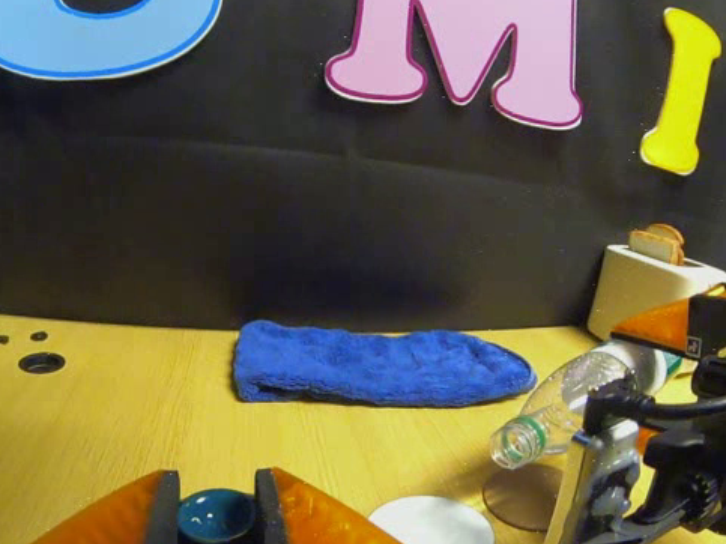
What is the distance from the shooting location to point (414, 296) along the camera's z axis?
646 millimetres

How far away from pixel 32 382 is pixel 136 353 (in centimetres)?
13.7

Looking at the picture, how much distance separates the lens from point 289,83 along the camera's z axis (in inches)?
18.25

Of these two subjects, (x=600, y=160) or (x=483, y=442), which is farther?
(x=600, y=160)

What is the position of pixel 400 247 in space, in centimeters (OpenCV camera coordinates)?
(4.7, -3.4, 60.1)

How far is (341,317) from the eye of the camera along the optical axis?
63.9cm

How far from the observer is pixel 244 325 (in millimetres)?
617

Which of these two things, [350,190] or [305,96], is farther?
[350,190]

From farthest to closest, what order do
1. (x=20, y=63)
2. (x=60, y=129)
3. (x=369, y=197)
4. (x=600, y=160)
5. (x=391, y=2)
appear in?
(x=600, y=160) > (x=369, y=197) > (x=391, y=2) > (x=60, y=129) > (x=20, y=63)

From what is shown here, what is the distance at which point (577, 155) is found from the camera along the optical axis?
60.3cm

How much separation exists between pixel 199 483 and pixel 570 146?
60.6 centimetres

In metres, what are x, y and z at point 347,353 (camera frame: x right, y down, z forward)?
(-0.015, 0.112, 0.588)

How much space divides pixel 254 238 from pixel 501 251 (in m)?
0.33

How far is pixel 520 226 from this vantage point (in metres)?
0.63

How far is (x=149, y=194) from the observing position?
0.48m

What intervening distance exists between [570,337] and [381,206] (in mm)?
418

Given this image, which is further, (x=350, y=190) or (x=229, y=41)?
(x=350, y=190)

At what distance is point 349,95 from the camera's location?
1.596ft

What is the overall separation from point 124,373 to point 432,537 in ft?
1.22

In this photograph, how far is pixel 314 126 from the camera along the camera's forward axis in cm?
49.5

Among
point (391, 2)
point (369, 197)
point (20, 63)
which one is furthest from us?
point (369, 197)

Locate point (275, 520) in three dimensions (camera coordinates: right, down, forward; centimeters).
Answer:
(-1.7, 7.1, 10.7)

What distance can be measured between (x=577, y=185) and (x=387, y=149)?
0.29 meters
